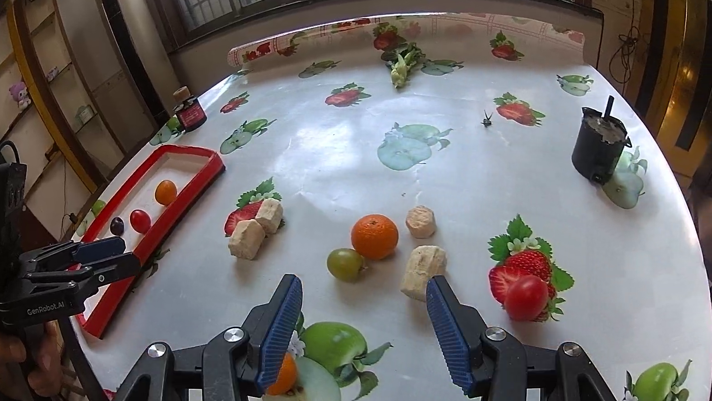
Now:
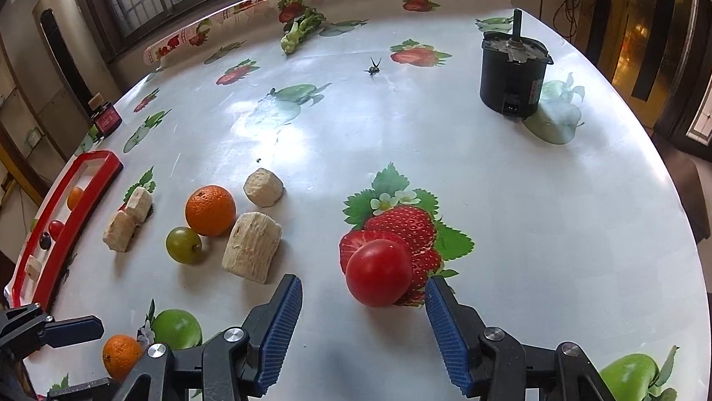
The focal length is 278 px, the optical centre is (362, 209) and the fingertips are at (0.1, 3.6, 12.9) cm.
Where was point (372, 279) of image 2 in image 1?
[528, 304]
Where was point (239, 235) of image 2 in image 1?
[424, 264]
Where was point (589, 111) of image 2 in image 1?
[648, 182]
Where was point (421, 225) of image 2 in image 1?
[542, 265]
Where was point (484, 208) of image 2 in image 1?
[581, 256]
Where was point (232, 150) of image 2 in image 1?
[371, 179]
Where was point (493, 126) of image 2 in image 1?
[584, 190]
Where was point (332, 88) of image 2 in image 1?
[455, 135]
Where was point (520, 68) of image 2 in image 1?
[608, 146]
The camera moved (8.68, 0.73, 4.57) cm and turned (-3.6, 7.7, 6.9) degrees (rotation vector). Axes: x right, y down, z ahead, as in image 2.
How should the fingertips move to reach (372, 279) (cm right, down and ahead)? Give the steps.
In image 1: (528, 304)
Lens distortion: too large to triangulate
Estimated depth ≈ 11.7 cm
Right of the camera = (x - centre x) * depth / focal length = (372 - 362) * 11.7 / 278 = 0.4 cm
Down from the camera = (y - centre y) * depth / focal length = (279 - 209) * 11.7 / 278 = 2.9 cm
Offset = (right, down, depth) - fingertips = (0.4, 2.9, 11.7) - (0.1, 3.6, 12.9) = (0.3, -0.7, -1.2) cm
Between the fingers? yes
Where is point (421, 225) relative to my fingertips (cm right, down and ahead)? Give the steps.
In image 1: (542, 265)
Lens distortion: too large to triangulate
Estimated depth ≈ 15.9 cm
Right of the camera = (x - centre x) * depth / focal length = (421 - 362) * 15.9 / 278 = 3.4 cm
Down from the camera = (y - centre y) * depth / focal length = (225 - 209) * 15.9 / 278 = 0.9 cm
Offset = (right, down, depth) - fingertips = (3.4, 0.9, 15.9) - (0.1, 3.6, 12.9) = (3.3, -2.7, 3.0) cm
Between the fingers? no
